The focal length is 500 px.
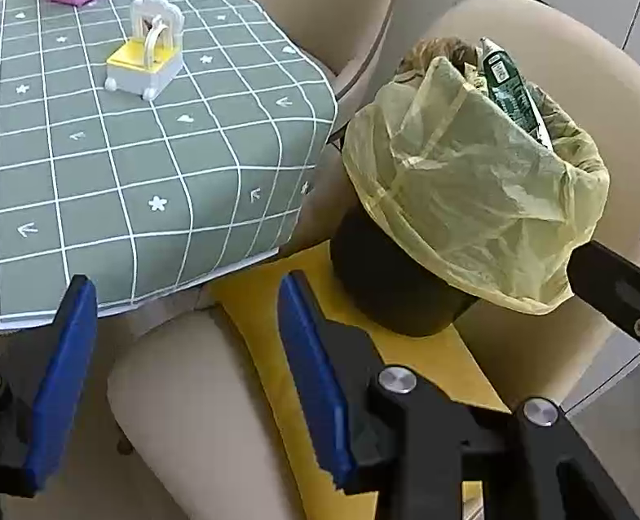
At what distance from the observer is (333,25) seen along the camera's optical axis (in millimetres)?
1082

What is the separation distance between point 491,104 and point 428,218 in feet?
0.37

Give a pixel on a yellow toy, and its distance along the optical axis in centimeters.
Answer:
(147, 59), 40.5 centimeters

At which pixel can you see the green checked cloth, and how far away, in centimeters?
(27, 169), 34.5 centimeters

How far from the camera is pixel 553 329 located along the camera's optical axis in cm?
54.7

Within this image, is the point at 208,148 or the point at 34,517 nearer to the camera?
the point at 208,148

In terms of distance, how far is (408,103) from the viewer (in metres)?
0.44

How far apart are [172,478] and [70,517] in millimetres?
479

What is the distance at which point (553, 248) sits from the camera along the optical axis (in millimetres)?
440

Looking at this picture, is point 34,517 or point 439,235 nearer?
point 439,235

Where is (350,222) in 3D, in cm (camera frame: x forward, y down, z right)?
(54.6, -4.0, 3.4)

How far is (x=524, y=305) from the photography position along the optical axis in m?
0.46

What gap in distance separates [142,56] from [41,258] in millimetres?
233

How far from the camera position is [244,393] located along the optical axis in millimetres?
605

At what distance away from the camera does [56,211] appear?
32.9 centimetres

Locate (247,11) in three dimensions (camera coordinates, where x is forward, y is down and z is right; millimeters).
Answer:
(575, -314, -82)

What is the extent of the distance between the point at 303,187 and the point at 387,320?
172mm

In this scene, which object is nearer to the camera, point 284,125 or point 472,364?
point 284,125

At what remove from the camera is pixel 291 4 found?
1132mm

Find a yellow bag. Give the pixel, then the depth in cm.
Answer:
(475, 169), 39.1 cm
